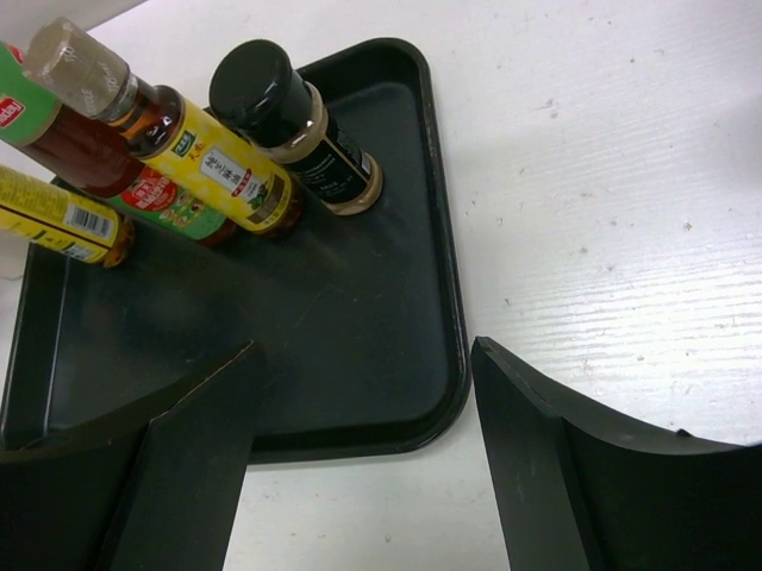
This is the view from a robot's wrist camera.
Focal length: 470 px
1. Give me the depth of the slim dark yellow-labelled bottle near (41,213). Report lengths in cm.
29.8 centimeters
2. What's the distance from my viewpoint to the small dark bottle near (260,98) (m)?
0.191 meters
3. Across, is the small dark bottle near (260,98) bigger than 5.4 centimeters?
no
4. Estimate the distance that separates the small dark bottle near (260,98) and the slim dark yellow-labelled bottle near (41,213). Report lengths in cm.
20.3 centimeters
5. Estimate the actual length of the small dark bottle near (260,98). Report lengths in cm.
10.7 centimeters
